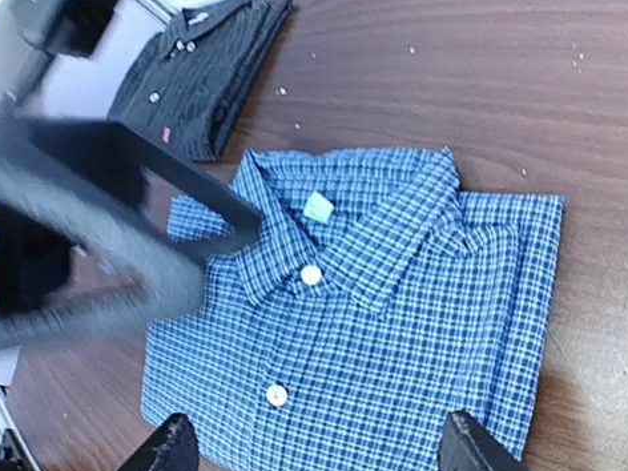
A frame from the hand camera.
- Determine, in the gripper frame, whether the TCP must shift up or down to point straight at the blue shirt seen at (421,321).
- Down.
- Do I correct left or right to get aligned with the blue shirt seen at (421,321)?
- Right.
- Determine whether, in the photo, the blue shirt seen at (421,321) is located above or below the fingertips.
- Above.
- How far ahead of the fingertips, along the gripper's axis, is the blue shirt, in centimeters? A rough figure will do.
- Approximately 13 cm.
